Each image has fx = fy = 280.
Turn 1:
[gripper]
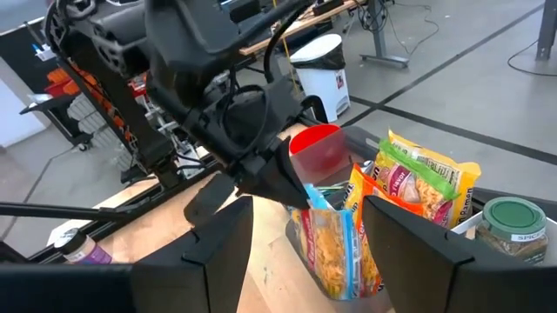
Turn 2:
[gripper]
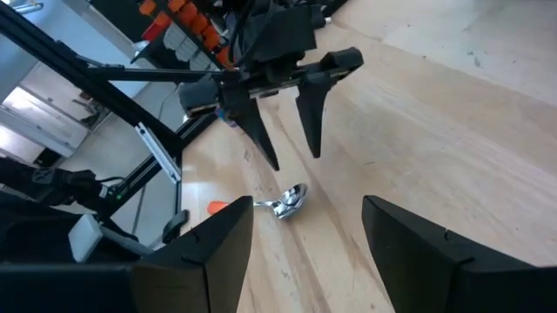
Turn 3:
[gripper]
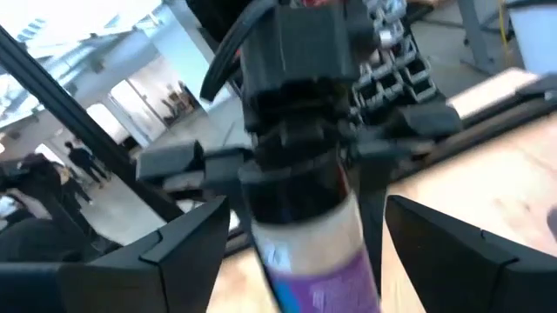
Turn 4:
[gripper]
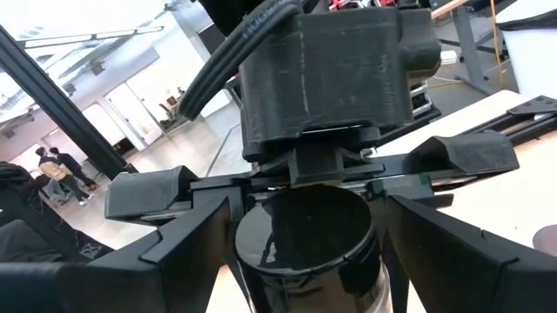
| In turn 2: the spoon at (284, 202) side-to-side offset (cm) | left by 0.6 |
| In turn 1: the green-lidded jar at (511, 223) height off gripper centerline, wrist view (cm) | down by 8.7 |
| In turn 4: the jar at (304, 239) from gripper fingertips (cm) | 2.3 |
